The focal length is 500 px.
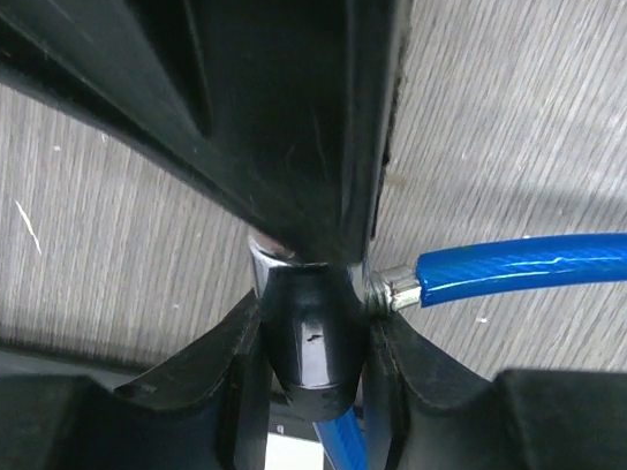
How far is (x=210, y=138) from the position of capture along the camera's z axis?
0.211 ft

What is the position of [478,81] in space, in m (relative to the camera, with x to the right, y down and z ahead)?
(0.055, -0.051, 0.165)

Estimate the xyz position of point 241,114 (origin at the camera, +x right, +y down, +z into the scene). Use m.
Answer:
(-0.009, -0.015, 0.060)

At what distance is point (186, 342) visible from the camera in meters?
0.22

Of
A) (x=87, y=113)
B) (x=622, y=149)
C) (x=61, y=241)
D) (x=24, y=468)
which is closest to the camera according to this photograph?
(x=24, y=468)

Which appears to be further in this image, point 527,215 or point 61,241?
point 61,241

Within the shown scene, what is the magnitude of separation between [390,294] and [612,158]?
0.10 meters

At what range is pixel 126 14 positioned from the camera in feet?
0.15

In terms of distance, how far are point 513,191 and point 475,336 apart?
56mm

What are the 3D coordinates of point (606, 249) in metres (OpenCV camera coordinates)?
(0.073, 0.004, 0.121)

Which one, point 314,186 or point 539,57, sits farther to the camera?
point 539,57

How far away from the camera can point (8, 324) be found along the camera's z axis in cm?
25.0

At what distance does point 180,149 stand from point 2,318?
236 millimetres

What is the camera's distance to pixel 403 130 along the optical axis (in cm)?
17.6

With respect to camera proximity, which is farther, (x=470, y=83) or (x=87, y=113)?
(x=470, y=83)

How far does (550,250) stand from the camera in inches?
4.74

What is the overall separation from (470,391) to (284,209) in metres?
0.04

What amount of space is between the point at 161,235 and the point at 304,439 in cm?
10.2

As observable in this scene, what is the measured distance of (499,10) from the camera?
0.16m

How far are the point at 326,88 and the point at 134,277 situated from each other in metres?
0.19

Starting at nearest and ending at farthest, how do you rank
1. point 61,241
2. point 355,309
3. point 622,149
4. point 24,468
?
point 24,468 → point 355,309 → point 622,149 → point 61,241

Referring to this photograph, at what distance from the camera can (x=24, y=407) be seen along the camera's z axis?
3.3 cm

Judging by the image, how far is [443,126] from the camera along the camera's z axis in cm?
17.2
